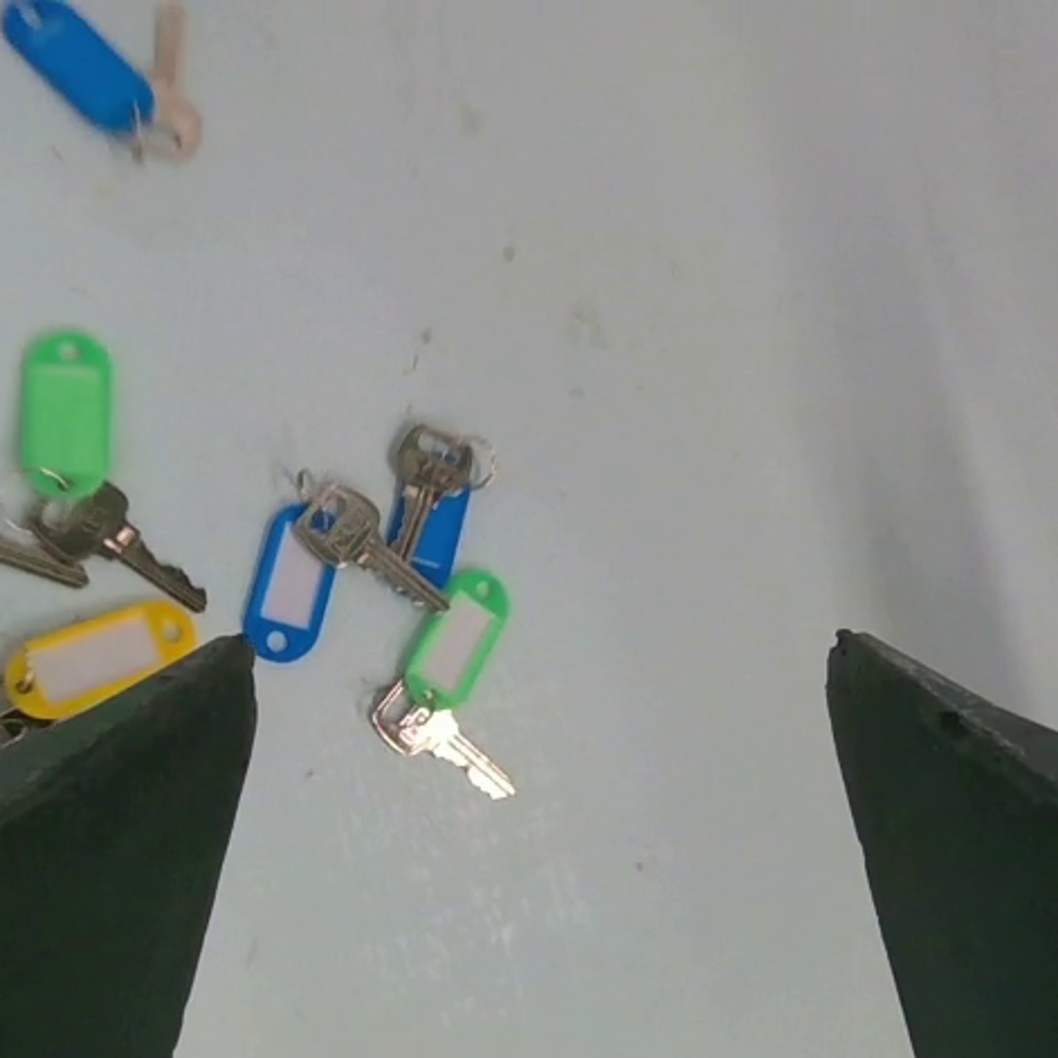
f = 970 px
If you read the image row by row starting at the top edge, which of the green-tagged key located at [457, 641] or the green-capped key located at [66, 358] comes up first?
the green-capped key
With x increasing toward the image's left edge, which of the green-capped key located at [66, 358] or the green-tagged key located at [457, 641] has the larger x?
the green-capped key
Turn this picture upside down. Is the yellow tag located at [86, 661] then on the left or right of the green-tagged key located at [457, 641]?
right
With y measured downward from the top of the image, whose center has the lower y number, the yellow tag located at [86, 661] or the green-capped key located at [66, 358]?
the green-capped key
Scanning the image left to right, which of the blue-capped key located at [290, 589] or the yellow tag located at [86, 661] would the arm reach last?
the blue-capped key
